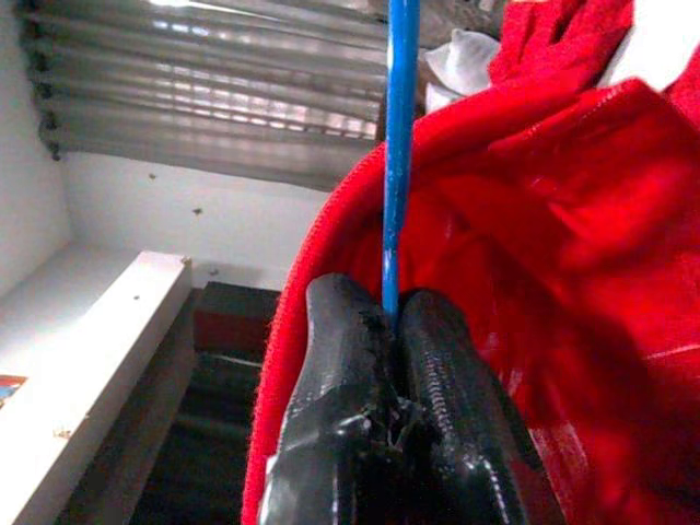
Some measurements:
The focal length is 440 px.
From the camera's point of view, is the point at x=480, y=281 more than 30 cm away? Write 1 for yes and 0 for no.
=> 0
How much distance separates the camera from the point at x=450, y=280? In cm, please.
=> From where the picture was taken, the point at x=450, y=280 is about 15.3 cm away.
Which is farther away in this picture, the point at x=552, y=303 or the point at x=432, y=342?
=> Of the point at x=552, y=303 and the point at x=432, y=342, the one sitting further away is the point at x=552, y=303.
